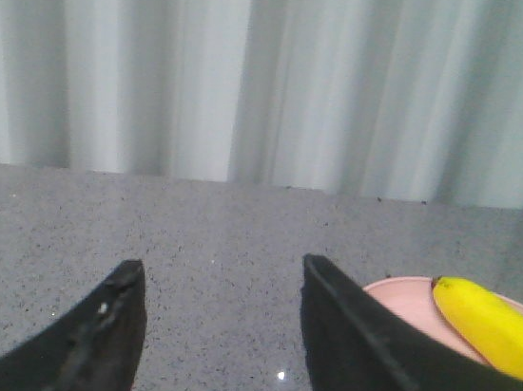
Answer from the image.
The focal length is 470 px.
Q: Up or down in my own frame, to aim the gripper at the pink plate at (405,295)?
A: You'd move down.
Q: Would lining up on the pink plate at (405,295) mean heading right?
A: Yes.
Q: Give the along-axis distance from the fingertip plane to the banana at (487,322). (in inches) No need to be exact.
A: Looks like 8 in.
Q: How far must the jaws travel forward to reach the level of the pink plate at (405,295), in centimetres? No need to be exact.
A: Something like 26 cm.
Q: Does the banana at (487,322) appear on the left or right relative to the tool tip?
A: Right, that's it.
